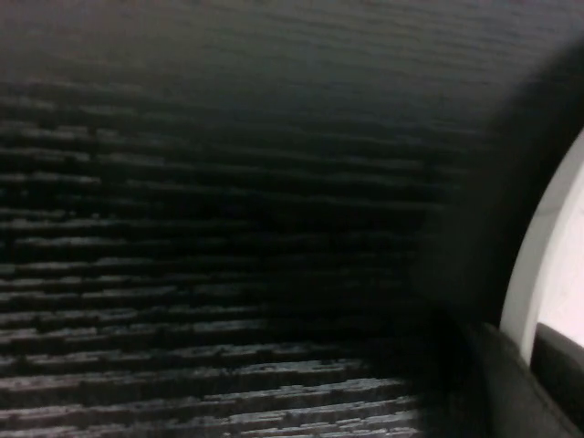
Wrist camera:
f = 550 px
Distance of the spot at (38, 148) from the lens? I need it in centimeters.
Approximately 10.0 cm.
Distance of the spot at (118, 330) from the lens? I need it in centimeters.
Approximately 10.5 cm.
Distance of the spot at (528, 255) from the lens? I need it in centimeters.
Approximately 10.0 cm.
